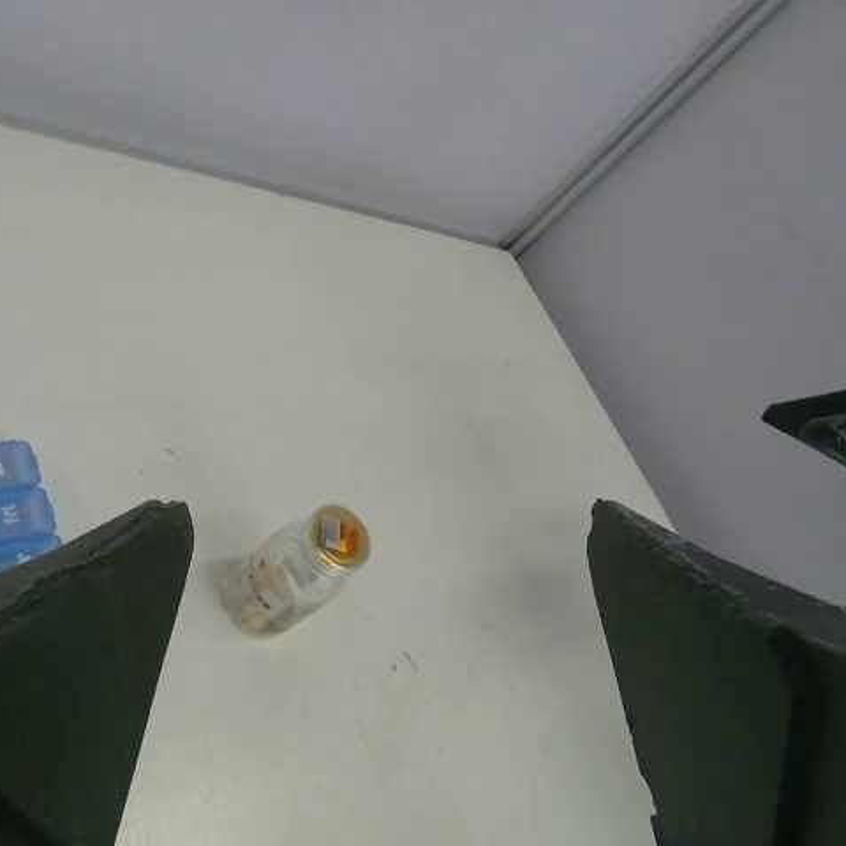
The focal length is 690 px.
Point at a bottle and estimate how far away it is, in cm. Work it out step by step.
Position in the image: (298, 571)
Edges: (273, 536), (321, 605)
Apparent span = sqrt((321 - 273)**2 + (605 - 536)**2) = 84 px
True span ~ 4.7 cm
Depth = focal length * true span / apparent span = 690 * 4.7 / 84 = 38.6 cm
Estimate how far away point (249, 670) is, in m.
0.404
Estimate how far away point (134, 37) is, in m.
0.541
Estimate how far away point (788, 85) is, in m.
0.768
